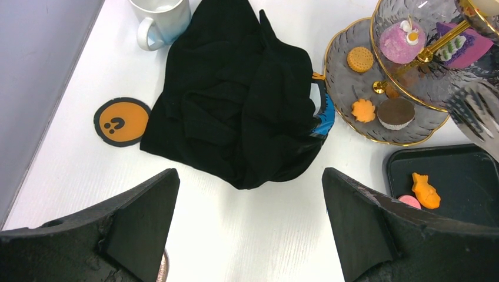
**From the camera's view, to which side is the gripper displaced from the white mug, left or right?**
right

**Suppose the left side of the image were blacked out. Would the orange coaster at pixel x=122, y=116 be hidden?**
yes

**From the camera's view, which side of the white mug, right or left, is nearer to the gripper?**
right

